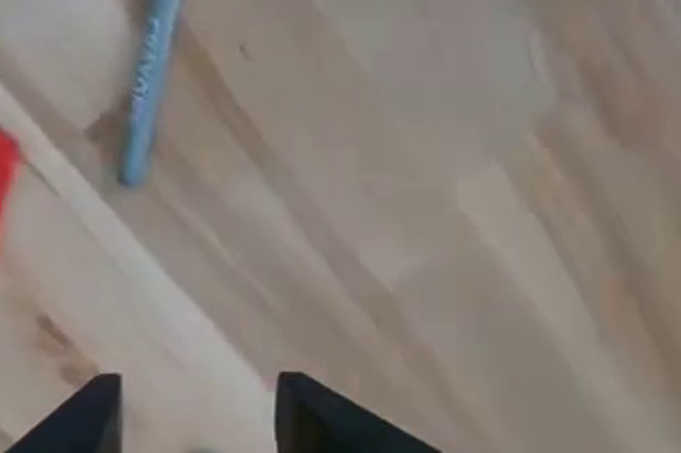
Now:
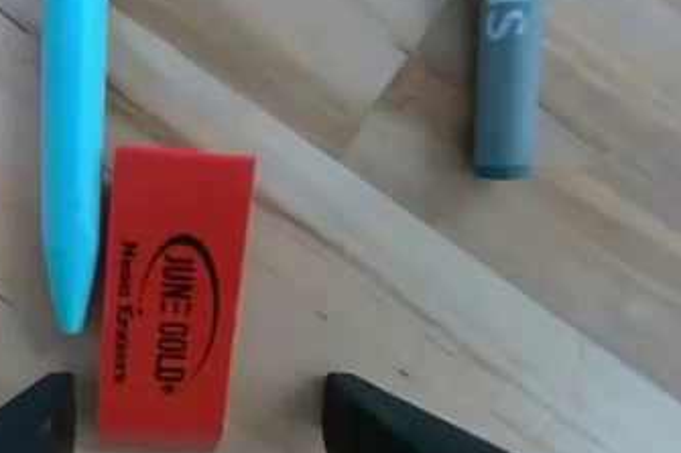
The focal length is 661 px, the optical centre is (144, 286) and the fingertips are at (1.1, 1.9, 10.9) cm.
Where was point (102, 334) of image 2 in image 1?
out of view
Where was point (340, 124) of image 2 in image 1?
[64, 136]
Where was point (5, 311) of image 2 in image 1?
out of view
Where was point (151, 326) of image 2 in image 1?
out of view
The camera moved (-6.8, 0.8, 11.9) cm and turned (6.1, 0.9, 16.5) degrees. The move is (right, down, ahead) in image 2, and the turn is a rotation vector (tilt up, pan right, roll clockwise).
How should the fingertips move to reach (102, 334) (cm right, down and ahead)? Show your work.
Same point in image 1: out of view, so can't triangulate
Estimated depth ~ 10.0 cm
Right of the camera = (x - centre x) * depth / focal length = (102 - 144) * 10.0 / 661 = -0.6 cm
Down from the camera = (y - centre y) * depth / focal length = (334 - 286) * 10.0 / 661 = 0.7 cm
Offset = (right, down, depth) - fingertips = (-0.6, 0.7, 10.0) - (1.1, 1.9, 10.9) = (-1.7, -1.2, -0.9) cm
Is that point where the fingertips would close? maybe
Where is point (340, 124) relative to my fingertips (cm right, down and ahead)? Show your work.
Same point in image 1: (64, 136)
Lens distortion: small
Corrected for the turn = (64, 136) rotated by (-6.1, -0.9, -16.5) degrees = (26, 237)
Parallax in x = 26 - 340 = -314 px
Pixels from centre = 26 - 144 = -118 px
Depth = (focal length * move right - pixels from centre * move ahead) / parallax = (661 * (-6.8) - (-118) * 11.9) / (-314) = (-4494.8 - (-1404.2)) / (-314) = -3090.6 / (-314) = 9.8 cm
Right of the camera = (x - centre x) * depth / focal length = (340 - 144) * 9.8 / 661 = 2.9 cm
Down from the camera = (y - centre y) * depth / focal length = (124 - 286) * 9.8 / 661 = -2.4 cm
Offset = (right, down, depth) - fingertips = (2.9, -2.4, 9.8) - (1.1, 1.9, 10.9) = (1.8, -4.3, -1.1) cm
Is that point where the fingertips would close? no
